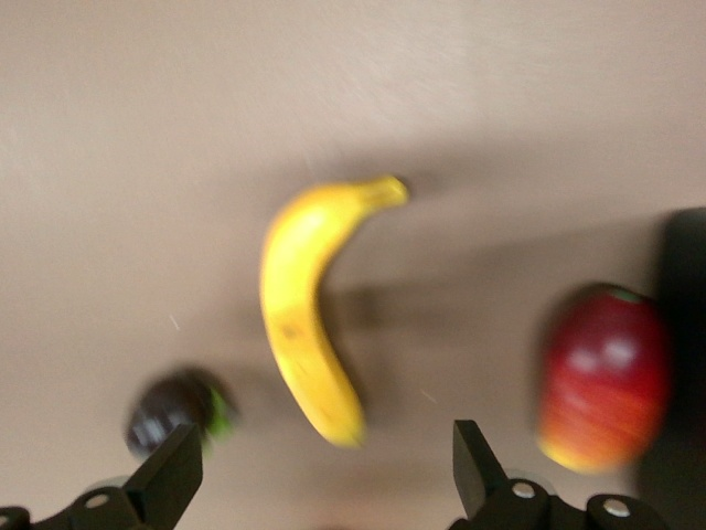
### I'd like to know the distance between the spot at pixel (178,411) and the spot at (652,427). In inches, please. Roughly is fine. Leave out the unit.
12

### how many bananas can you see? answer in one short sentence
there is one banana.

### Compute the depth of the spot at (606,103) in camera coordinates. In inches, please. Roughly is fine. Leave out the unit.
9

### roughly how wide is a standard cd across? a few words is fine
about 12 centimeters

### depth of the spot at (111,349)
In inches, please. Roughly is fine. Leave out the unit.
13

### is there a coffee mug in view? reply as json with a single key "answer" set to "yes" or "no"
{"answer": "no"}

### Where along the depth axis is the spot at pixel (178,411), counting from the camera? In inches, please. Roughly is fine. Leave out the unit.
11

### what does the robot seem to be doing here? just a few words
reaching to pick up produce

